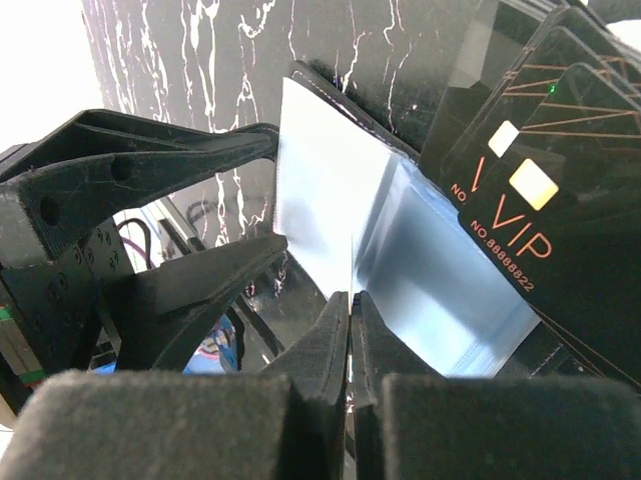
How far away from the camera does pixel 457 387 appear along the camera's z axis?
32mm

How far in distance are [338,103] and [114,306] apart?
12.6cm

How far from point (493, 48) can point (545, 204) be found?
0.042 m

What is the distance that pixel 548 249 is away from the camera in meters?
0.105

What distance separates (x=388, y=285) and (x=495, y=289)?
0.054 metres

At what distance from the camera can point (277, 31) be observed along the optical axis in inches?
8.14

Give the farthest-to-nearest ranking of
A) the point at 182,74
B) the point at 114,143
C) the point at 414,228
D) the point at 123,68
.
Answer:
the point at 123,68 → the point at 182,74 → the point at 114,143 → the point at 414,228

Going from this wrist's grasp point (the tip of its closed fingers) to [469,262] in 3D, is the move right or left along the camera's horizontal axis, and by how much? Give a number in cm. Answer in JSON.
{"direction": "right", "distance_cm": 3.8}

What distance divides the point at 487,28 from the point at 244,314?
32.0 cm

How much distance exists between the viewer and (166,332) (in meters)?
0.178

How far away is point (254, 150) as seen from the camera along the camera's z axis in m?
0.199

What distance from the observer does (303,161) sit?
20.3 centimetres

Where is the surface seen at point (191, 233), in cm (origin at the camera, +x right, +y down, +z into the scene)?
(-12.4, -0.6, 43.3)

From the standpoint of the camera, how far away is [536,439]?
0.029m

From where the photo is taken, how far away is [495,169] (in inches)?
4.40

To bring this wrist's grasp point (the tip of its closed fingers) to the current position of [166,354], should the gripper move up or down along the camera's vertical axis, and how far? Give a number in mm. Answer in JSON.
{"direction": "down", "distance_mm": 24}

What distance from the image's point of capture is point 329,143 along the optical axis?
0.602ft

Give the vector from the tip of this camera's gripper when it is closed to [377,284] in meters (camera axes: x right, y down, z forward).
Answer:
(0.014, -0.001, 0.037)

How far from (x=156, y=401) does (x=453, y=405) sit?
0.022 metres

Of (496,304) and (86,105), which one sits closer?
(496,304)

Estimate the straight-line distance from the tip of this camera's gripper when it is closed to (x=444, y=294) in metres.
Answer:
0.034

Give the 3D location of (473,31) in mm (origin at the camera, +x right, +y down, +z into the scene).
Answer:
(40, -55, 112)

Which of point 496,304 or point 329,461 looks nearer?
point 329,461

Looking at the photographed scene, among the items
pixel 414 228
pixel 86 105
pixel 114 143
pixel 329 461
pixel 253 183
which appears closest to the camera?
pixel 329 461

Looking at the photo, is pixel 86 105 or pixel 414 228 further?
pixel 86 105

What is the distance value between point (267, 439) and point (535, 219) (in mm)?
96

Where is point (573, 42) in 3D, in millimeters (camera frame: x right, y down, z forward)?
(54, -42, 88)
